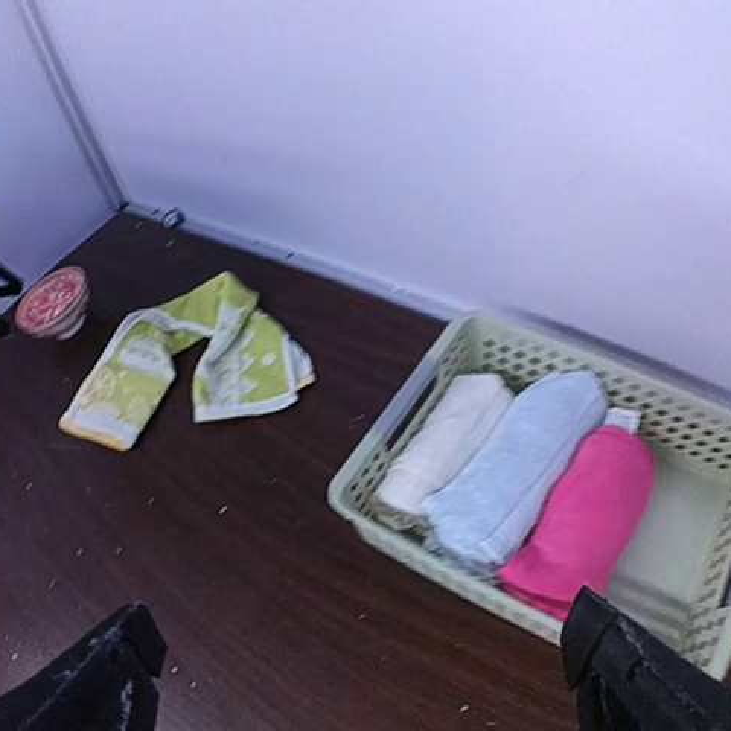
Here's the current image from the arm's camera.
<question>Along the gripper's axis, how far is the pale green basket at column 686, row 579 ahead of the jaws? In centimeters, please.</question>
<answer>about 17.0 cm</answer>
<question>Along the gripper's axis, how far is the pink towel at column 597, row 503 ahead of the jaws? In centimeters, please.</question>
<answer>about 19.7 cm</answer>
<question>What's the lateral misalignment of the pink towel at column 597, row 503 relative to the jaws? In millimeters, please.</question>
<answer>166 mm right</answer>
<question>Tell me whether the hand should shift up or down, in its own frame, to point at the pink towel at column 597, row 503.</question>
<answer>down</answer>
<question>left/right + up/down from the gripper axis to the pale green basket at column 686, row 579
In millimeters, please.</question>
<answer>260 mm right, then 203 mm down</answer>
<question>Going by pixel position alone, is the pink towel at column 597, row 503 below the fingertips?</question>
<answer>no</answer>
